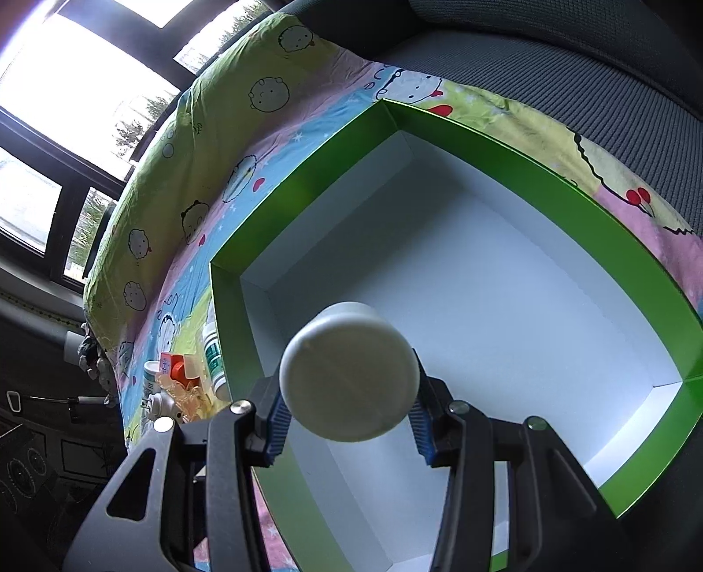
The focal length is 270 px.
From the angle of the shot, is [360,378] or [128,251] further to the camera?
[128,251]

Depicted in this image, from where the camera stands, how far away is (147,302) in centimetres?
54.1

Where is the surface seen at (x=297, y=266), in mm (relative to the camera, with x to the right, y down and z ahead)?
(-50, -18, 251)

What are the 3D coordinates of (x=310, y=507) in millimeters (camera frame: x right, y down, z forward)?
(-23, 122, 111)

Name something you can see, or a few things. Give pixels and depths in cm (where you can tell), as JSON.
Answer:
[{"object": "white bottle", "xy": [349, 371], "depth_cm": 8.1}, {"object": "green box", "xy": [637, 273]}]

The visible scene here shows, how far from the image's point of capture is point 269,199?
20.1 centimetres

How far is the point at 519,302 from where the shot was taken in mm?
140

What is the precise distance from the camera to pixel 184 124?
16.56 inches

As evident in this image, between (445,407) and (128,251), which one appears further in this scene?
(128,251)

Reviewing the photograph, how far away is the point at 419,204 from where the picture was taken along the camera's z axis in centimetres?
20.5

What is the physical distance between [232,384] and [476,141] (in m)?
0.20

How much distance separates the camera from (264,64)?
36.9cm

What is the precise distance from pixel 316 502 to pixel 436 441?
98mm

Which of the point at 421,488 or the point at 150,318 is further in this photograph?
the point at 150,318

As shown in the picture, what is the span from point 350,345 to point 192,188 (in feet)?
1.87

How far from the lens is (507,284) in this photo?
148 mm

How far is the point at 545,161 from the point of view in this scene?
0.529 feet

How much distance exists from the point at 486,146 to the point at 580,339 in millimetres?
120
